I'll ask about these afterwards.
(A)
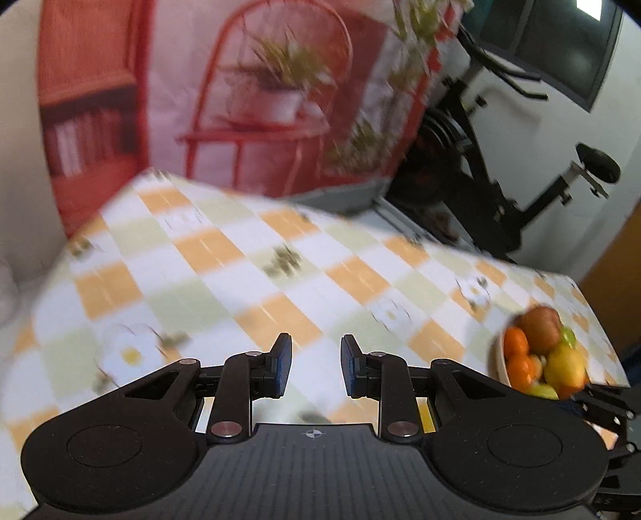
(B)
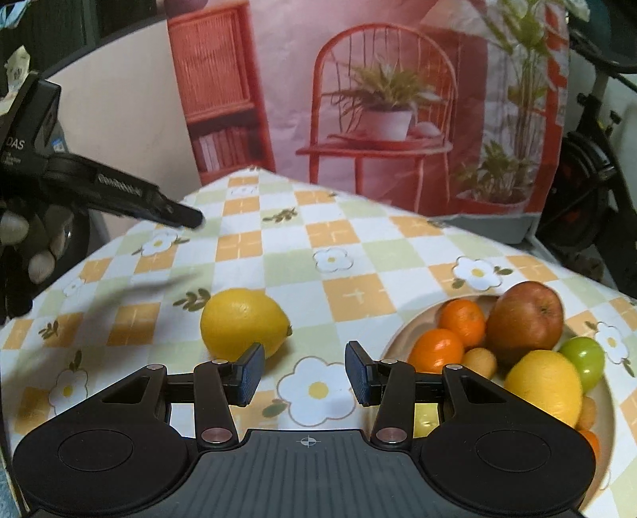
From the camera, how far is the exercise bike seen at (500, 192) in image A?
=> Roughly 915 mm.
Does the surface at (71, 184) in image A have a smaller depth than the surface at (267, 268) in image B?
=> No.
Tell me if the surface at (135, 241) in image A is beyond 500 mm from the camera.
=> No.
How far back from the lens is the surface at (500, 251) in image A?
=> Roughly 1101 mm.
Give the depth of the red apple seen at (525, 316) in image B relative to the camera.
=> Roughly 155 mm.
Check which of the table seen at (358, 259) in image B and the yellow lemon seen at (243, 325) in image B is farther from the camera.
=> The table.
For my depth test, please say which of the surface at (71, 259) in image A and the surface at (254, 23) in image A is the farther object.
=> The surface at (254, 23) in image A.
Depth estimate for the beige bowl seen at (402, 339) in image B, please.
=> Roughly 194 mm.
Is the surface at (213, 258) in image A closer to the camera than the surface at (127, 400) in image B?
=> No.
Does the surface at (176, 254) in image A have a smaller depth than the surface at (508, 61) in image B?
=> Yes.
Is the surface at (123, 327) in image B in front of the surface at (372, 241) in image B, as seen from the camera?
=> Yes.
